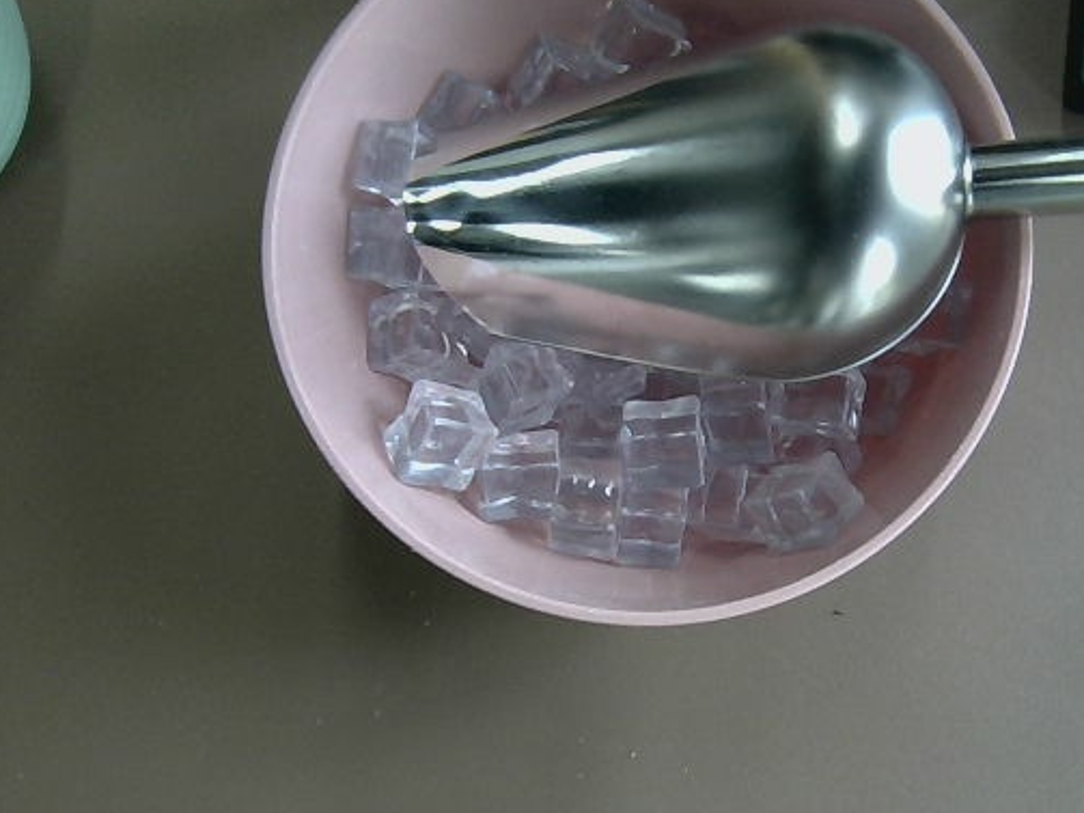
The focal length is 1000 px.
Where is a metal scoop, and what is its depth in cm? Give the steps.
Location: (748, 212)
Opposite edges: (847, 28), (926, 311)
Size in the image = √((926 - 847)² + (311 - 28)²) = 294 px
Real size ≈ 7.2 cm
Depth = focal length · real size / size in the image = 1000 · 7.2 / 294 = 24.5 cm
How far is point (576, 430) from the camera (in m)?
0.30
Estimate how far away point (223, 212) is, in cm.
36.1
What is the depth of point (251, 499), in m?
0.35
